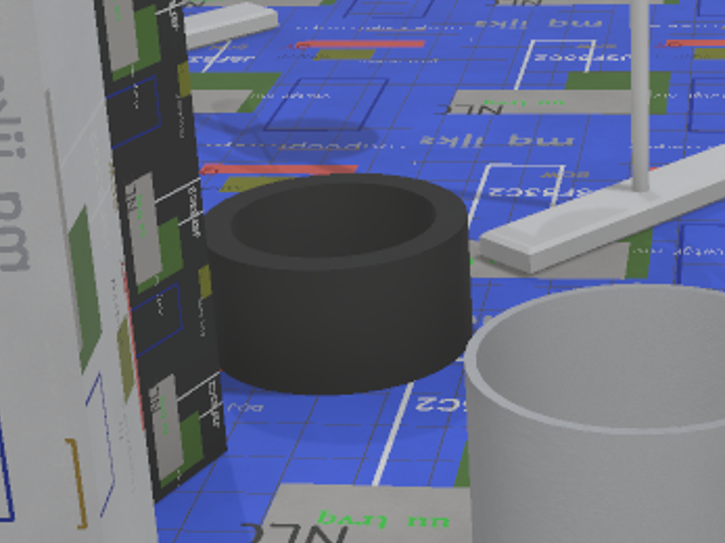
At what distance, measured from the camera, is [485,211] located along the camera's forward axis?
2.744 ft

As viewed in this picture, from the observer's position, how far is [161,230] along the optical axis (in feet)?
1.948

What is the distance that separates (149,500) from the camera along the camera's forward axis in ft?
1.659

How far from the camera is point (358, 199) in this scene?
2.434 feet

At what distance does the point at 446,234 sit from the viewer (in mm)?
683

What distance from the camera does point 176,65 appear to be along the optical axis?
587mm

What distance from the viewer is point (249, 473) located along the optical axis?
0.629 m

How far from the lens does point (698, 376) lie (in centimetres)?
51.7
